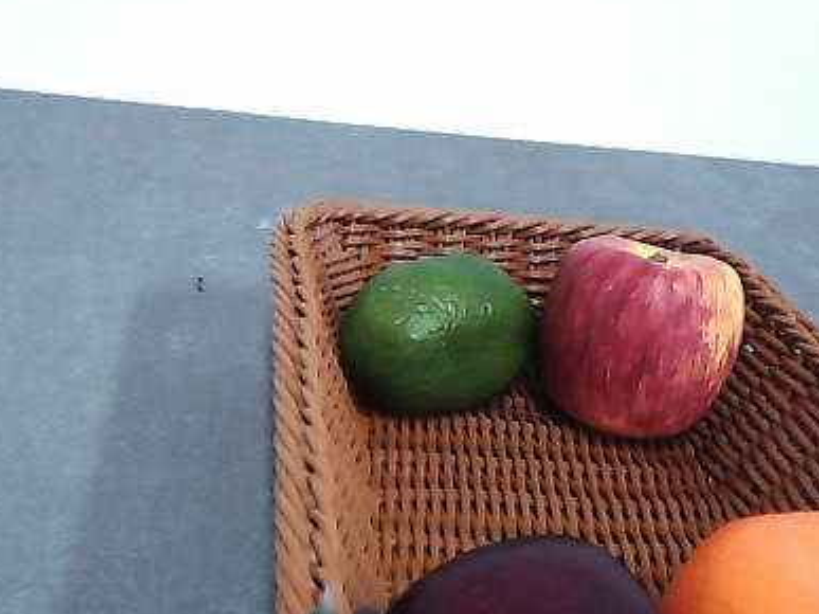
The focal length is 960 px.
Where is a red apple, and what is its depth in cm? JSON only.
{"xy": [642, 324], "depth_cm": 33.0}
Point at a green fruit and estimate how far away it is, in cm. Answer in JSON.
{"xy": [439, 327], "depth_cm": 33.5}
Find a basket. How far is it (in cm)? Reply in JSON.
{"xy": [381, 494], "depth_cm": 32.3}
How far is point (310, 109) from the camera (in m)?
0.714
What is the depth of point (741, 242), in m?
0.602
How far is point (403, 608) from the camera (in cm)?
21.7
